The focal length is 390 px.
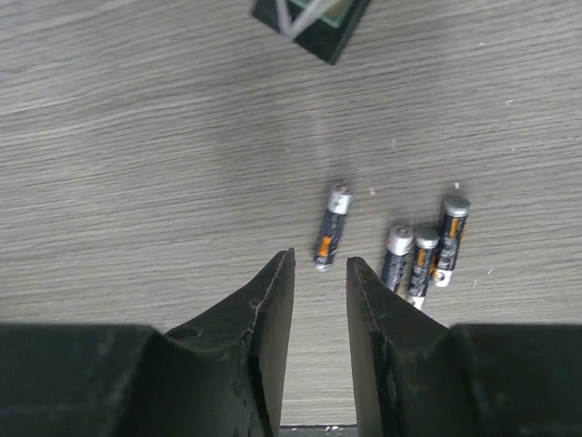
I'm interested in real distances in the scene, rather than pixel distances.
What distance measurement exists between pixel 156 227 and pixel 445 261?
134mm

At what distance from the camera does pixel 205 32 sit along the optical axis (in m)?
0.14

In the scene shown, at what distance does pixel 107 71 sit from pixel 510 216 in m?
0.17

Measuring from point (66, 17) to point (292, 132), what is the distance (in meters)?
0.09

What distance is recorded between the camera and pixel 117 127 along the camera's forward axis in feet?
0.55

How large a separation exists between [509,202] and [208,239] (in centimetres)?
13.6

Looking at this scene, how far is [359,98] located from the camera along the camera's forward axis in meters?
0.14

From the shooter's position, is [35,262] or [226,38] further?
[35,262]

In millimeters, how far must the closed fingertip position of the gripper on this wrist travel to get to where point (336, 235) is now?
24

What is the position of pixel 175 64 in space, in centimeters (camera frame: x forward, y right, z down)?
(15.0, -4.2, -5.7)

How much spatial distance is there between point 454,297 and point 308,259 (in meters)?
0.07

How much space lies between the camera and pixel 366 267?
12.8 centimetres

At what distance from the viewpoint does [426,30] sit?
0.13 metres

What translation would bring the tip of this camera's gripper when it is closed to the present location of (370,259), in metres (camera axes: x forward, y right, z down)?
(0.034, 0.027, 0.002)

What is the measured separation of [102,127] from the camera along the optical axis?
16.9 cm

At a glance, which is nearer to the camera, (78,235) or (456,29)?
(456,29)

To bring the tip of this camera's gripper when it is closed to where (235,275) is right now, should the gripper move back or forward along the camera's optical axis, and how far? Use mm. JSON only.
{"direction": "forward", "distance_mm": 53}

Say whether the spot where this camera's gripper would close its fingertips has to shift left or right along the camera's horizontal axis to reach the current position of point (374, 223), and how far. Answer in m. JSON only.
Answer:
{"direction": "right", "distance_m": 0.026}

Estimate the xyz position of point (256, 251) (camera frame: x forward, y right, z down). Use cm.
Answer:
(19.2, -1.6, 1.6)

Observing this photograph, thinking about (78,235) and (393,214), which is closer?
(393,214)

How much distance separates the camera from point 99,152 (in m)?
0.18

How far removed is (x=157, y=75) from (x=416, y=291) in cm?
14.2

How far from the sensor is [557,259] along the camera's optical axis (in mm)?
166

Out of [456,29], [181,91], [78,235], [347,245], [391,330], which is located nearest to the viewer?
[391,330]

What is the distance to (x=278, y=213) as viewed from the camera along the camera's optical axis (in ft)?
0.58

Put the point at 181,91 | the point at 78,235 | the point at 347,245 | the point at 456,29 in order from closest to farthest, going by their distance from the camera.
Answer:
the point at 456,29 < the point at 181,91 < the point at 347,245 < the point at 78,235

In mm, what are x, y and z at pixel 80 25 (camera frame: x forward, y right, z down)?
(148, -75, -70)
